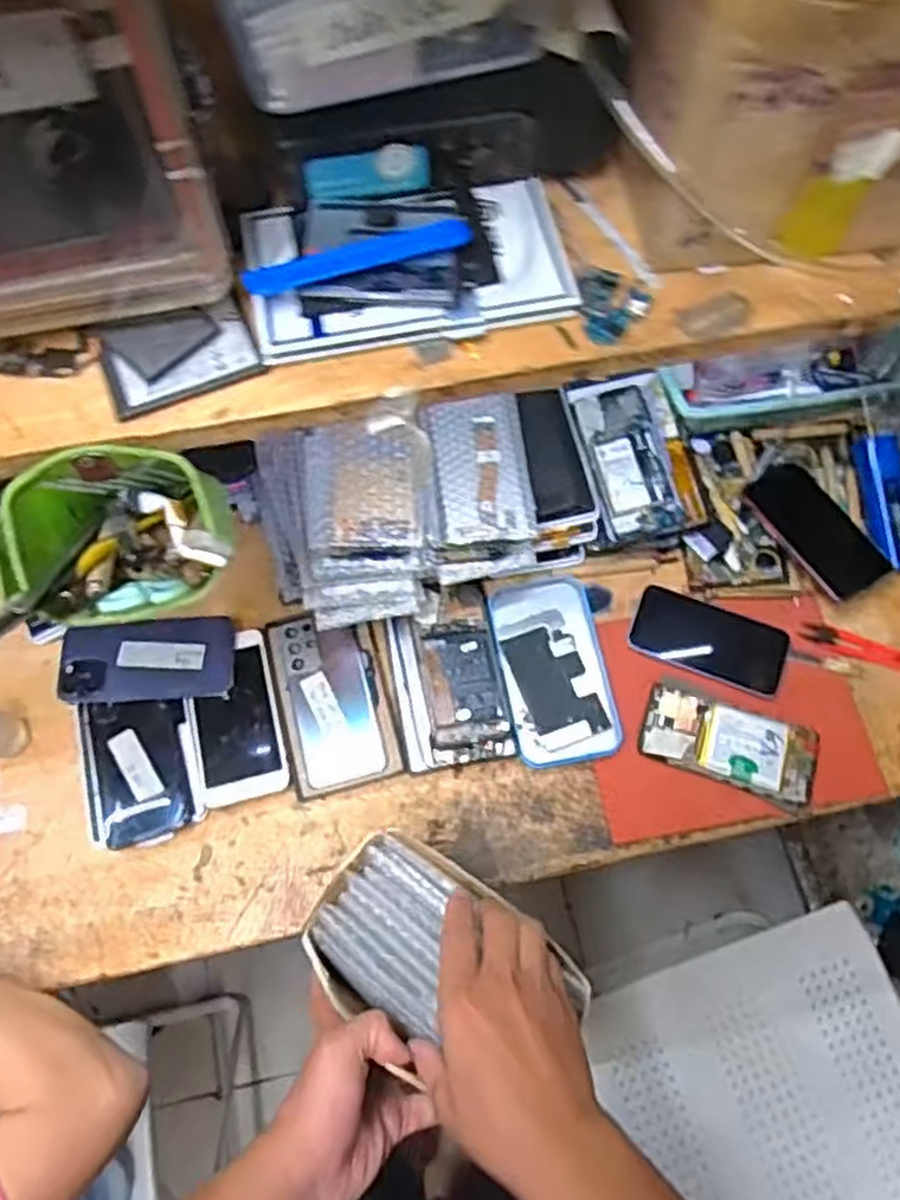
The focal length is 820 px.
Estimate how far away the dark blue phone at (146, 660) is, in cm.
76.0
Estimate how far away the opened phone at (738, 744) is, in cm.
73.9
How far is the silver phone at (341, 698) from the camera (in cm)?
76.0
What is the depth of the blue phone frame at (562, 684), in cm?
77.5
